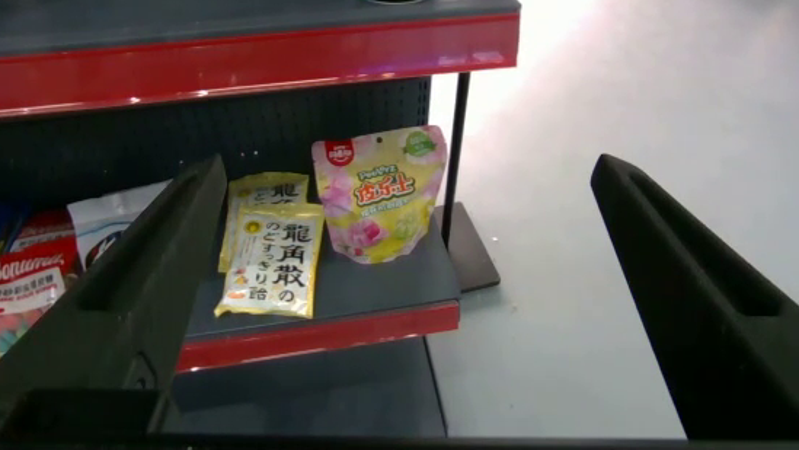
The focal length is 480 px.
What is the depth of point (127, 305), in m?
0.081
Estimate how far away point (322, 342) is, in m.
0.670
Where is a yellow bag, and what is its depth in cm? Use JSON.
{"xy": [269, 287], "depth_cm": 66.6}
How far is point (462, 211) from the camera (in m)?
1.394
